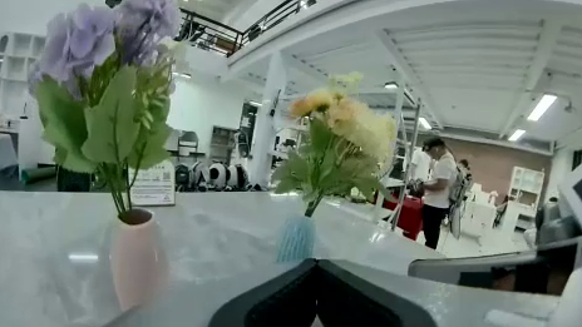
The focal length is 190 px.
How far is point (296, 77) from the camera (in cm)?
449.6
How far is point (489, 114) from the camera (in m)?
3.597
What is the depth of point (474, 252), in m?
2.646
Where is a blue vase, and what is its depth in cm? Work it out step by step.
Pixel: (297, 234)
Endpoints: (280, 237), (313, 240)
Size in the image = √((313 − 280)² + (240 − 237)²) = 33 px
Physical size ≈ 4.0 cm
Depth = focal length × physical size ÷ size in the image = 190 × 4.0 ÷ 33 = 23.0 cm
